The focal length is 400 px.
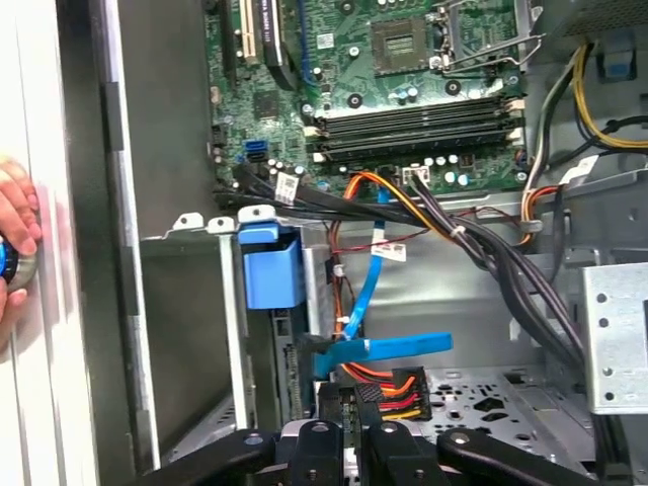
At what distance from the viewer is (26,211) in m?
0.37

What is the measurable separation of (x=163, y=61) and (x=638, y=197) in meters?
0.27

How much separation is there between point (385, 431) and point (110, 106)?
7.00 inches

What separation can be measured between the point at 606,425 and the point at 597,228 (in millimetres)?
99

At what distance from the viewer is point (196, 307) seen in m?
0.28

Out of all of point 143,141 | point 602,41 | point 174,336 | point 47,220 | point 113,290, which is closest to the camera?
point 113,290

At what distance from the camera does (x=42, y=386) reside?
38.8cm

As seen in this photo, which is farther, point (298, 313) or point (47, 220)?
point (47, 220)

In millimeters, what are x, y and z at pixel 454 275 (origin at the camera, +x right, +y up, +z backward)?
(107, -23, -325)

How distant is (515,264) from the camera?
0.767 ft

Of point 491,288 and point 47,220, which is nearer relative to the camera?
point 491,288

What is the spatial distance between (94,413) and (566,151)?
0.35 m

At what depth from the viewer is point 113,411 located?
18.1cm

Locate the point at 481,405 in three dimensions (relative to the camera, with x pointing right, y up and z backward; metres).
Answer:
(0.110, -0.108, -0.273)

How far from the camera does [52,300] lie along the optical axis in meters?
0.38

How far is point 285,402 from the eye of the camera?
190mm

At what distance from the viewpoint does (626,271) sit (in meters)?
0.16

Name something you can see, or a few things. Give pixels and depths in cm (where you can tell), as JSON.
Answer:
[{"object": "flat blue disk wire", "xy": [379, 346]}, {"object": "bright blue caddy", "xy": [272, 272], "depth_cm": 18.5}]
